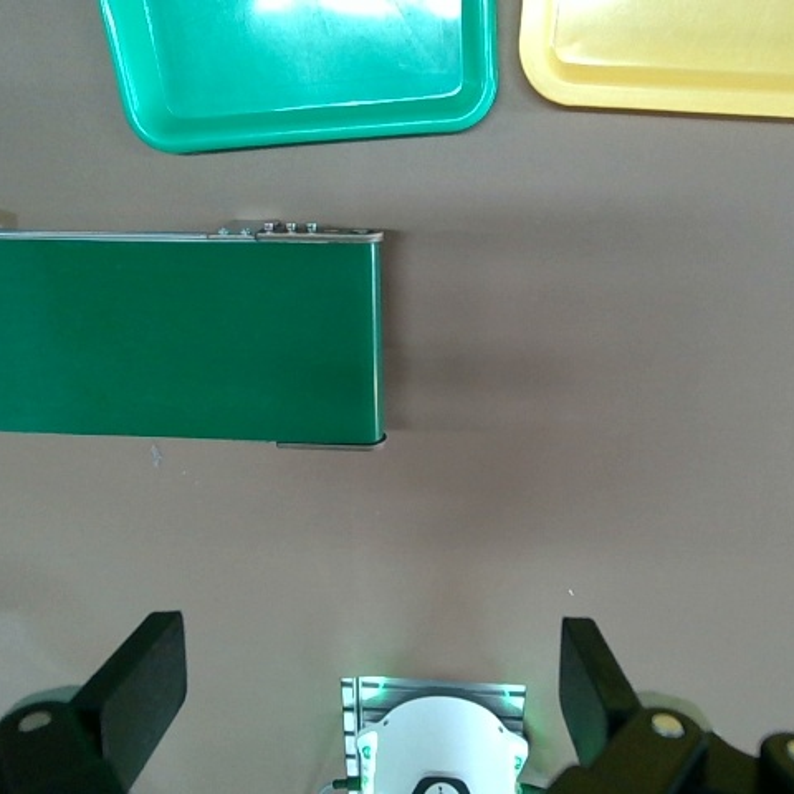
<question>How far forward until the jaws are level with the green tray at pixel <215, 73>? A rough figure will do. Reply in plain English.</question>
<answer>The green tray at pixel <215, 73> is 31 cm ahead.</answer>
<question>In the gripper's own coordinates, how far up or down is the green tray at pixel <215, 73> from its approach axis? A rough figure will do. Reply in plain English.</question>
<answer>The up/down move of the end effector in its own frame that lines it up with the green tray at pixel <215, 73> is 25 cm up.</answer>
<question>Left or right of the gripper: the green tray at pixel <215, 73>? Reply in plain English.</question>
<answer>I'm going with left.</answer>
